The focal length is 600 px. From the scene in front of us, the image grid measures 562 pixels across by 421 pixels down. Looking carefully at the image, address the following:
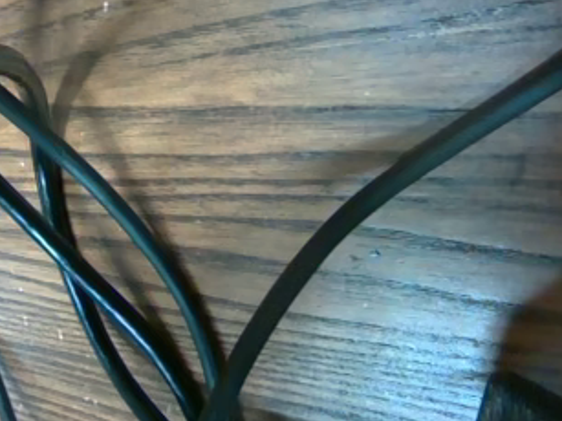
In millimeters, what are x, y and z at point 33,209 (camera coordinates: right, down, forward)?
(-58, 0, 133)

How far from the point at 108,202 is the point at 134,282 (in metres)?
0.02

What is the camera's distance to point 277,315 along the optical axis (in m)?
0.12

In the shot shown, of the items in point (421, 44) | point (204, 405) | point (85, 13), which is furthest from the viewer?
point (204, 405)

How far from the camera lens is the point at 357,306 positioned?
0.12 m

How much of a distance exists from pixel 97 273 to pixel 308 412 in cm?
5.6

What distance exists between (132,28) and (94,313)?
0.07 meters

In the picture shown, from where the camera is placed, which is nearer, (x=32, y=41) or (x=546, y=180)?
(x=546, y=180)

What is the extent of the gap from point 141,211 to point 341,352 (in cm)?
5.0

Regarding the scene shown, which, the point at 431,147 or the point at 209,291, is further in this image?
the point at 209,291

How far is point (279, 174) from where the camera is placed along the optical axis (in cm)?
11.1

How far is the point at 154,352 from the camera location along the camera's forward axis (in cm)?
13.6

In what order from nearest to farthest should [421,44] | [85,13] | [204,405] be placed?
[421,44]
[85,13]
[204,405]

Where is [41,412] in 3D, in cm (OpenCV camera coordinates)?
(-7.1, 6.0, 17.0)

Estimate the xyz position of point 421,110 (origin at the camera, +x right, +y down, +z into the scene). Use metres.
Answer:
(0.022, -0.016, 0.097)

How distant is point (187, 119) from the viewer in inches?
4.51

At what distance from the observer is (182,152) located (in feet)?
0.39

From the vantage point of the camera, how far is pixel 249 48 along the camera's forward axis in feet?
0.34

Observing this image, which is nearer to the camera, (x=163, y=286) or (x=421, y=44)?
(x=421, y=44)

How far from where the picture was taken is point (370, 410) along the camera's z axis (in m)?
0.12

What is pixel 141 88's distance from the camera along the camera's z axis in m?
0.12

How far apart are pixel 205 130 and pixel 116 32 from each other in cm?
2.7

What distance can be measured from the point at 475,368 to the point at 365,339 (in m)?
0.02
